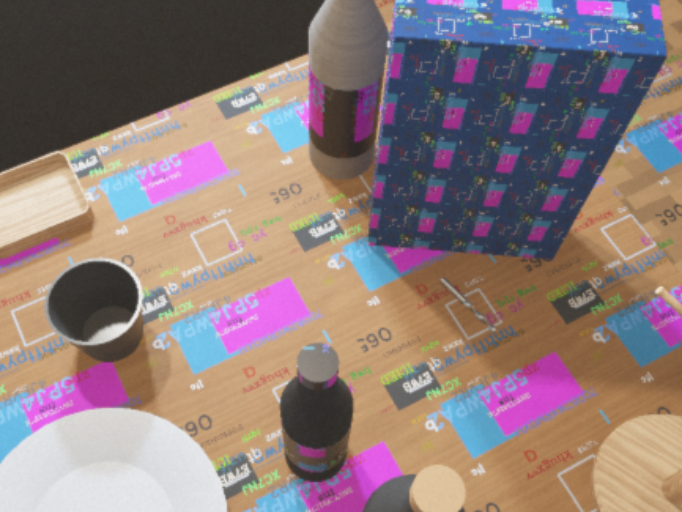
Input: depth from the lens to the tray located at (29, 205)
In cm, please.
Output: 87.7 centimetres
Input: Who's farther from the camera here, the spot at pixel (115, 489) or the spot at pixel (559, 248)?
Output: the spot at pixel (559, 248)
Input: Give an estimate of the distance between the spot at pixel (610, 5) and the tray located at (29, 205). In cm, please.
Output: 62.1 centimetres
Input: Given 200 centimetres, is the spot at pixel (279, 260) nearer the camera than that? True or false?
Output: true
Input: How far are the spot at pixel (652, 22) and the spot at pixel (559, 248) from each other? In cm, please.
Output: 31.0 centimetres
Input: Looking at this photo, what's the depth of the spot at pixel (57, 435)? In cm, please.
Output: 74.1 centimetres
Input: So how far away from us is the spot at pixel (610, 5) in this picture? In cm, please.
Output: 62.5 centimetres
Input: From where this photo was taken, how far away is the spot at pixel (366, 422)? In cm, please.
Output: 77.2 centimetres
